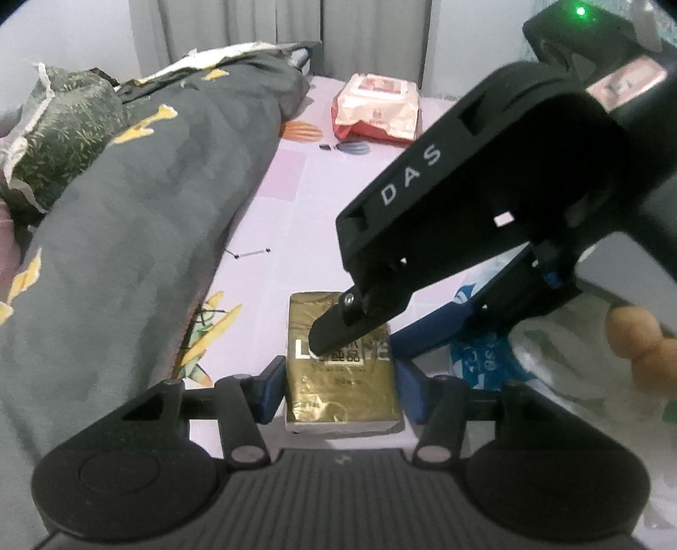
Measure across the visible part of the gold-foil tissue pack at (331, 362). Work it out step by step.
True size ≈ 4.8 cm
Edge pixels: (285, 363), (392, 362)
Apparent size = √((392 − 285)² + (363 − 362)²) = 107 px
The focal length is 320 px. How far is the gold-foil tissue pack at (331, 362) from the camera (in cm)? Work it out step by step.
Distance = focal length × true size ÷ apparent size = 320 × 4.8 ÷ 107 = 14.4 cm
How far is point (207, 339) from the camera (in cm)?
18.3
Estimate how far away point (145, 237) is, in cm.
18.1
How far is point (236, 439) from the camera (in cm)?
6.6
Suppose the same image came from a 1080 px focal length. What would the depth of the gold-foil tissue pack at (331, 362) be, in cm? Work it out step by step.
Distance = focal length × true size ÷ apparent size = 1080 × 4.8 ÷ 107 = 48.4 cm
